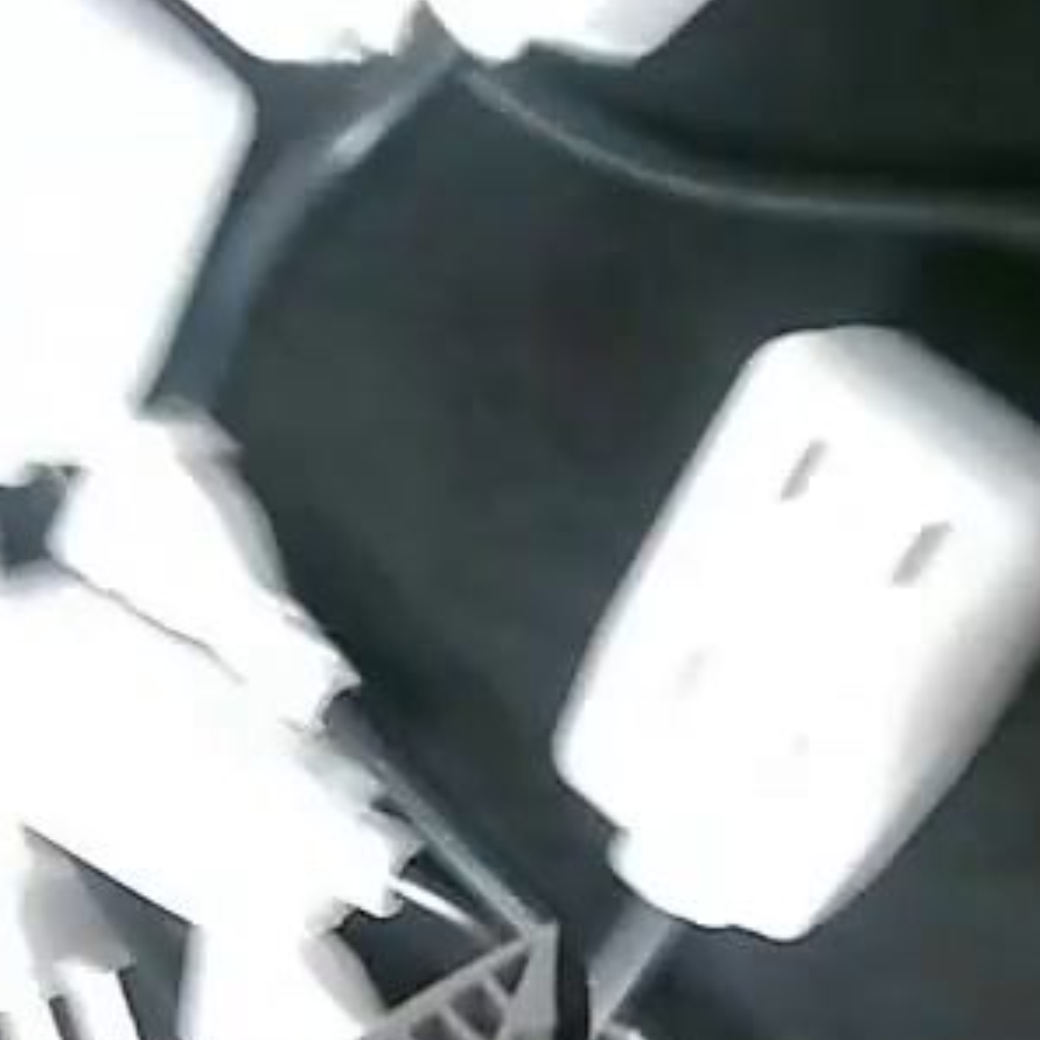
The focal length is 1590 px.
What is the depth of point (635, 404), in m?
0.167
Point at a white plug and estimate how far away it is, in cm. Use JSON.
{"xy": [873, 548], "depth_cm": 12.9}
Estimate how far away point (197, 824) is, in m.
0.189
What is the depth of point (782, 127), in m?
0.149
